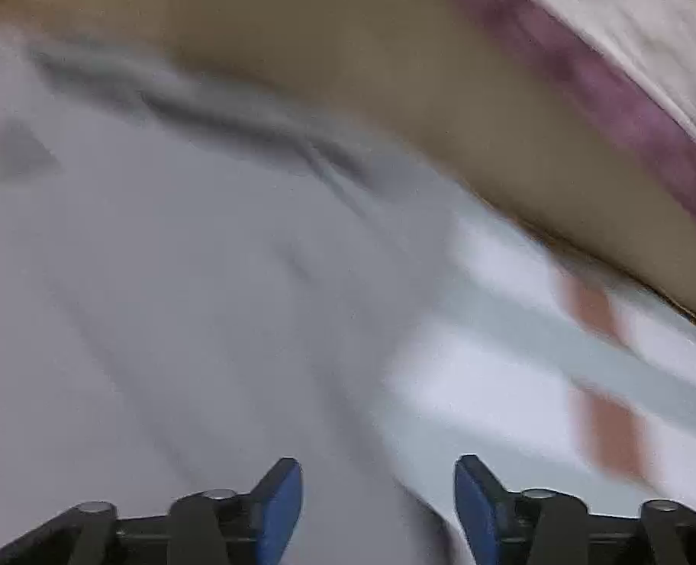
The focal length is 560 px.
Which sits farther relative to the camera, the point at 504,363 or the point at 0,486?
the point at 504,363

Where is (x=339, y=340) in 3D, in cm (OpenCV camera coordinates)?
(-0.5, 3.2, 31.8)

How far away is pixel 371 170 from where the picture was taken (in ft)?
1.46

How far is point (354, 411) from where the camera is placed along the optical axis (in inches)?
11.35

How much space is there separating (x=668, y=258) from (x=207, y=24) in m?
0.45

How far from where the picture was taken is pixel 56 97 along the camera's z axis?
37.5 centimetres

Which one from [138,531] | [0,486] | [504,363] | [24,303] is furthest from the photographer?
[504,363]

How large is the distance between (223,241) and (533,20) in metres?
0.26

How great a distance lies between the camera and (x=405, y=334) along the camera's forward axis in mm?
336

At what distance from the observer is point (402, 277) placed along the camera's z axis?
0.37 meters

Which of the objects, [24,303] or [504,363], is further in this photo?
[504,363]

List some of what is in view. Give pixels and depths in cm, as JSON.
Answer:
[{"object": "tan side panel", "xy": [262, 20], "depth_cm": 41.8}]

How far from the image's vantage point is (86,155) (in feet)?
1.14

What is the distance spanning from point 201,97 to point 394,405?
29.0 centimetres

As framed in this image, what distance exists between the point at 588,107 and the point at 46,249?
0.37 m

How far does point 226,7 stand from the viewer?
416 mm

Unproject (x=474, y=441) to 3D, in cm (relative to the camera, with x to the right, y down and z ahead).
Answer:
(6.9, 8.7, 29.9)

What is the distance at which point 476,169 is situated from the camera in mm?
461
